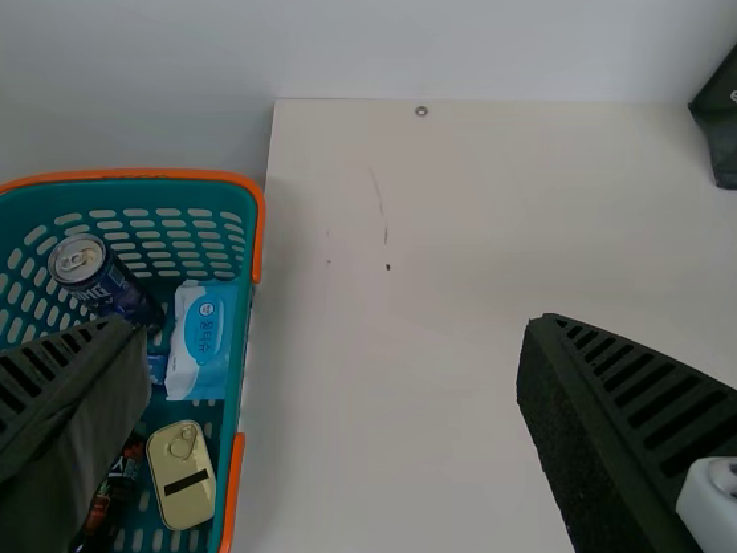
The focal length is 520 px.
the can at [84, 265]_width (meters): 0.05
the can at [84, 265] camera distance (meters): 0.49
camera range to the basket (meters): 0.55
